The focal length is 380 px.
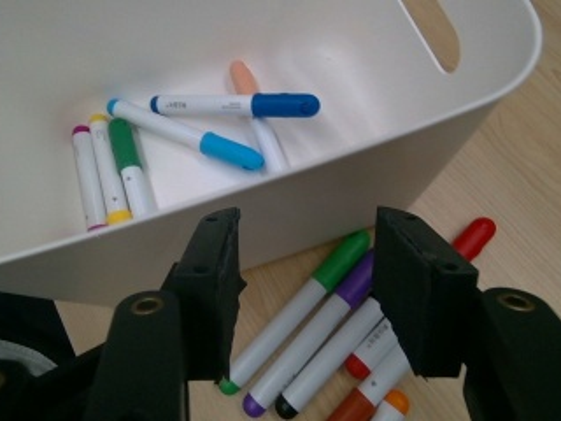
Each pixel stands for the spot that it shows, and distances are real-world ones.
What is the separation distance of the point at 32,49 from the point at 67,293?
0.165 metres

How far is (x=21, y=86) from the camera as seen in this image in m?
0.246

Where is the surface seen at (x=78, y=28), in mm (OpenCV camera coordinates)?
(-132, -118, 245)

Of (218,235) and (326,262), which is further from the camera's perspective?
(326,262)

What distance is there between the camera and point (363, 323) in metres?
0.234

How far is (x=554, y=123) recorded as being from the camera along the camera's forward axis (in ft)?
0.945

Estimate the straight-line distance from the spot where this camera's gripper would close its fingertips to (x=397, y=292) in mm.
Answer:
34

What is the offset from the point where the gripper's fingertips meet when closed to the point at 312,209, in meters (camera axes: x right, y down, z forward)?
(0.008, -0.007, 0.061)

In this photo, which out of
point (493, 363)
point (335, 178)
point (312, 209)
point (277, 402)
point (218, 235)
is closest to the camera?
point (493, 363)

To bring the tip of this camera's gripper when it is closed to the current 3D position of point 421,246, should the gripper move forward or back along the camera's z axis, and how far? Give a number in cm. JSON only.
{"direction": "back", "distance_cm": 3.2}

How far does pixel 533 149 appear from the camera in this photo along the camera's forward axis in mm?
281

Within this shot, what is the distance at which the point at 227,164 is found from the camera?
0.284m

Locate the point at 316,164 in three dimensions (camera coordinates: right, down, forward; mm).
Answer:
(12, -15, 126)

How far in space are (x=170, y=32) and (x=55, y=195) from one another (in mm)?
139

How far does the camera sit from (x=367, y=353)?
0.228 m

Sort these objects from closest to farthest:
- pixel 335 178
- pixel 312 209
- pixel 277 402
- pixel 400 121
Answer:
1. pixel 335 178
2. pixel 312 209
3. pixel 277 402
4. pixel 400 121

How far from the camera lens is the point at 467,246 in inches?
9.64

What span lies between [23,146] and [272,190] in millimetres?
193

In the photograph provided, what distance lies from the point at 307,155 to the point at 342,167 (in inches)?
5.87

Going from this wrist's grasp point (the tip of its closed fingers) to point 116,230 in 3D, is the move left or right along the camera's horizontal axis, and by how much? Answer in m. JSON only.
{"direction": "left", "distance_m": 0.060}

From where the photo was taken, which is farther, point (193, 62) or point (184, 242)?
point (193, 62)

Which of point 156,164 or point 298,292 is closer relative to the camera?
point 298,292

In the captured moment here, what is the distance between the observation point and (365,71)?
0.287 meters

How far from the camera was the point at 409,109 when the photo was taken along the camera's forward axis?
0.245 meters

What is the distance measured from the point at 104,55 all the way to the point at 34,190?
0.107 m

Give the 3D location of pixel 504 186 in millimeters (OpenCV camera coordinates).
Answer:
(160, -17, 273)

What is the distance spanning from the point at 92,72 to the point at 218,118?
0.096m
